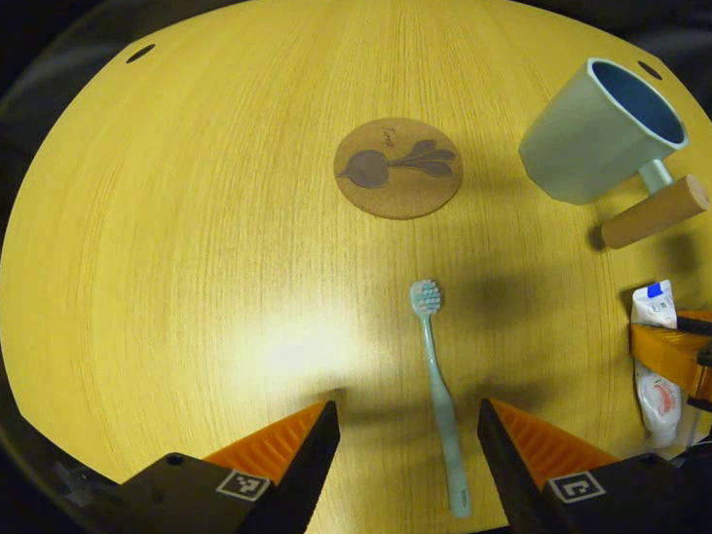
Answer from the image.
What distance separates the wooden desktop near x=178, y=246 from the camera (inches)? Approx. 7.3 inches.
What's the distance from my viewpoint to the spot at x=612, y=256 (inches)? Approx. 6.6 inches.
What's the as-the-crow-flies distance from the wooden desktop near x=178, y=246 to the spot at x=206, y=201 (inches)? Approx. 1.5 inches.
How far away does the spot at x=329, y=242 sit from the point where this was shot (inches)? Approx. 7.1 inches.
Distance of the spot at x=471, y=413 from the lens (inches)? Approx. 6.0 inches.
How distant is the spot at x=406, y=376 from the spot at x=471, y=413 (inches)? Approx. 1.9 inches.
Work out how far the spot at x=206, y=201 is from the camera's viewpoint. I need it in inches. Approx. 7.5 inches.
